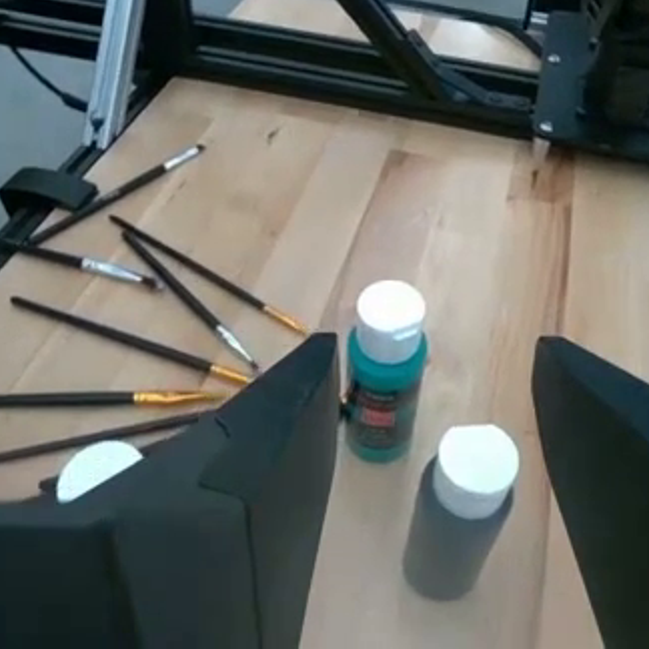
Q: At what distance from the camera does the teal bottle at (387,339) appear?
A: 9.9 inches
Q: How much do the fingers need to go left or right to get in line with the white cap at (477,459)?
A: 0.8 inches to the right
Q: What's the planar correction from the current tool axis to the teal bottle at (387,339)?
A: 0.4 inches to the left, 2.0 inches down
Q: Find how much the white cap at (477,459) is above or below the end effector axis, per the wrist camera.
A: 2.8 inches down
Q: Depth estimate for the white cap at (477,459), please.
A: 8.4 inches
